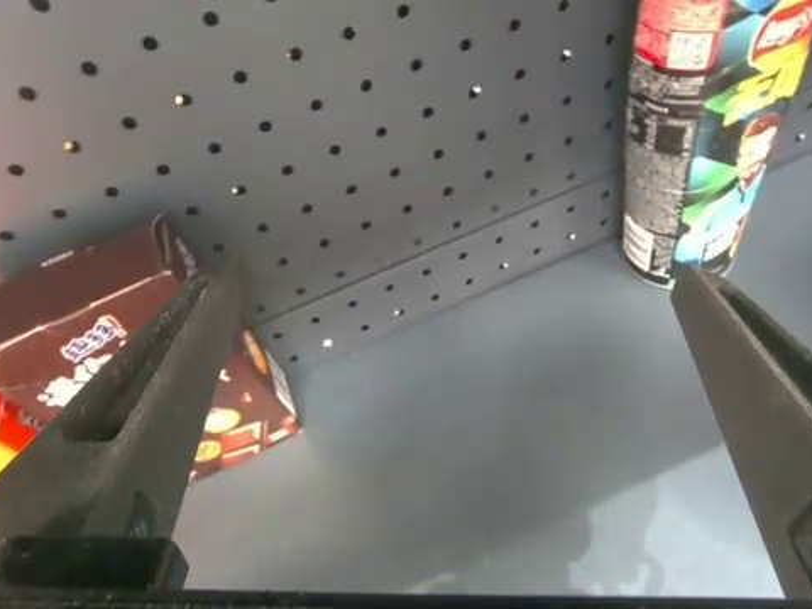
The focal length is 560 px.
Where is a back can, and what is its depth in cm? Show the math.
Position in the image: (704, 137)
Endpoints: (627, 127), (773, 148)
Size in pixels = √((773 - 627)² + (148 - 127)²) = 148 px
Physical size ≈ 7.4 cm
Depth = focal length × physical size / size in pixels = 560 × 7.4 / 148 = 28.0 cm
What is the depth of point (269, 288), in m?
0.319
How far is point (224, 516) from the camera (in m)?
0.318
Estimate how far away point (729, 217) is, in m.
0.301
